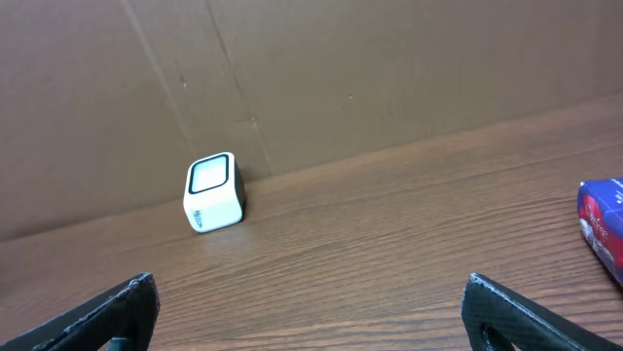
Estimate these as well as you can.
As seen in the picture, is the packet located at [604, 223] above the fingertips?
Yes.

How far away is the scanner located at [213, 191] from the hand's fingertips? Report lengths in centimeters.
The scanner located at [213, 191] is 44.8 centimetres away.

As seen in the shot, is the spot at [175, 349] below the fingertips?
Yes.

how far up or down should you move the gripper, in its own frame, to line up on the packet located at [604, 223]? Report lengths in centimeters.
Go 6.4 centimetres down.

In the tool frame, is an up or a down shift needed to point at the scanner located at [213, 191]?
Move down.

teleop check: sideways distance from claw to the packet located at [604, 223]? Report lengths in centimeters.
Close to 22.8 centimetres right.

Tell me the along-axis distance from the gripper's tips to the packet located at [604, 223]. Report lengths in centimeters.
13.4 centimetres more.

